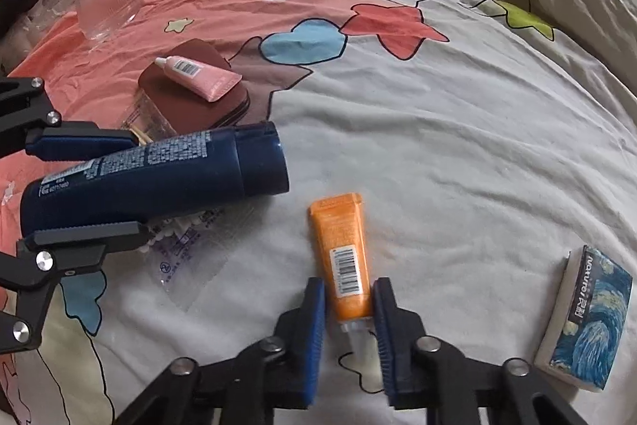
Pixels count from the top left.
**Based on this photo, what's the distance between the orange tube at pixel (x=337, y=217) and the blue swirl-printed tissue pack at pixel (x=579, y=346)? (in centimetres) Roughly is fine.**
roughly 13 centimetres

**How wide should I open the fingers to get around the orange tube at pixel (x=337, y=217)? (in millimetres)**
roughly 19 millimetres

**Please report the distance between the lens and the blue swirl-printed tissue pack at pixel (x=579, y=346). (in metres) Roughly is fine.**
roughly 0.09 metres

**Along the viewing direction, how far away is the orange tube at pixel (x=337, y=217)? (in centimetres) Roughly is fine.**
roughly 13 centimetres

